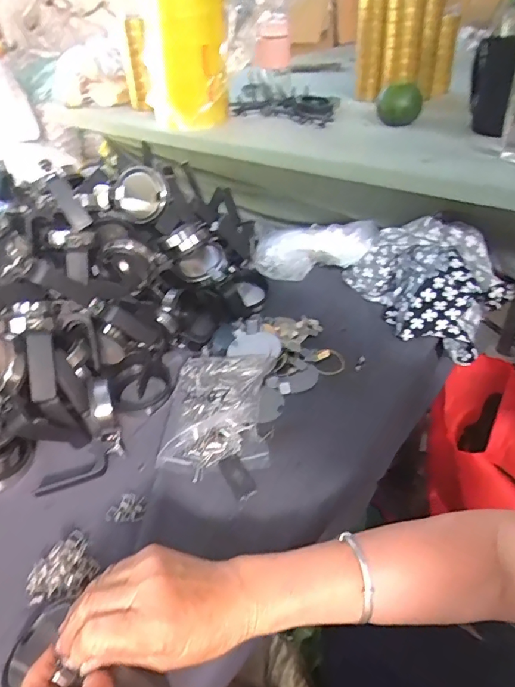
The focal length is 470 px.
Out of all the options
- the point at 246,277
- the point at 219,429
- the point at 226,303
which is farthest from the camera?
the point at 246,277

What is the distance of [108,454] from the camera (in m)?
0.49

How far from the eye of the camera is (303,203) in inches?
34.75

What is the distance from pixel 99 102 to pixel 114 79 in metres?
0.07

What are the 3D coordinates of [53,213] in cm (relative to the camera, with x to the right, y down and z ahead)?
(-25.1, -16.0, 57.8)

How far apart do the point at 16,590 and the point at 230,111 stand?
832 millimetres

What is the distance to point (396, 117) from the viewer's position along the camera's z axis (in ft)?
2.50

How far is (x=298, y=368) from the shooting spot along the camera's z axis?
589mm

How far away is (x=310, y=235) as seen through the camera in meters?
0.75

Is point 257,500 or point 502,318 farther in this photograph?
point 502,318

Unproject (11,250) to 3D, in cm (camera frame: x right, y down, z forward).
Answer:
(-27.6, -10.4, 52.7)

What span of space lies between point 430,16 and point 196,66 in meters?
0.42

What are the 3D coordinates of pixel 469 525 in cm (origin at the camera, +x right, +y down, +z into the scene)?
(16.5, 14.2, 36.8)

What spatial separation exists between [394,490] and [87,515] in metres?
0.75

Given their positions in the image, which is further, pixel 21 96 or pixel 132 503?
pixel 21 96

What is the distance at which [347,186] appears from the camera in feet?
2.26

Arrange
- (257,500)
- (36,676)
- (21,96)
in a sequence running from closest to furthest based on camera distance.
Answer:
(36,676) < (257,500) < (21,96)

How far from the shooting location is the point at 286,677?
1.936ft

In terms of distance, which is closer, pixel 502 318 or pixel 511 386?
pixel 511 386

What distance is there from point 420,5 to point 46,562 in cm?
98.3

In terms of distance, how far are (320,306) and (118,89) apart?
28.39 inches

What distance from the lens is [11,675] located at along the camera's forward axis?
326 millimetres

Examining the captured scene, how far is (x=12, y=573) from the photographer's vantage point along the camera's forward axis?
41.4 cm
